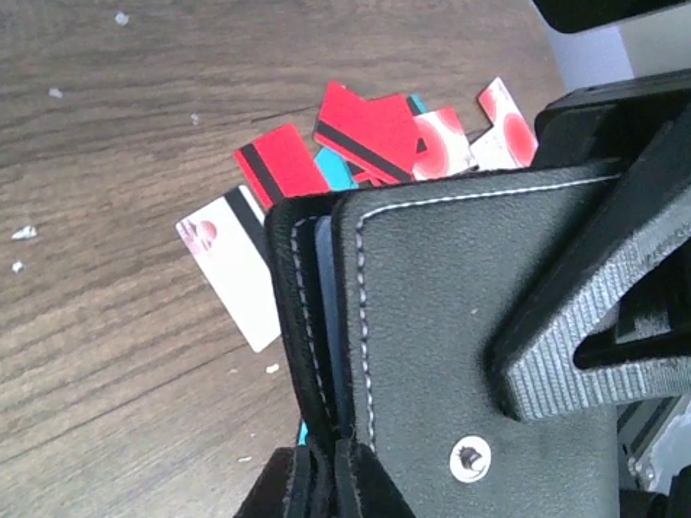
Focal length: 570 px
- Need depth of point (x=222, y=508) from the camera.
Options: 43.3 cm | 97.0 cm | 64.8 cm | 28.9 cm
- 28.9 cm
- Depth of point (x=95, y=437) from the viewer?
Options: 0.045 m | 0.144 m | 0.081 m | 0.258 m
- 0.258 m
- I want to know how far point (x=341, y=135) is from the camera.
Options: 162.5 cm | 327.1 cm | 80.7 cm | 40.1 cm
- 40.1 cm
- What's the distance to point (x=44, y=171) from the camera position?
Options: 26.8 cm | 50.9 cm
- 26.8 cm
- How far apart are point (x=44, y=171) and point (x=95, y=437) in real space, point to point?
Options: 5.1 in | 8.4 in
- 5.1 in
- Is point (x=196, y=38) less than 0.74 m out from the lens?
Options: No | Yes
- Yes
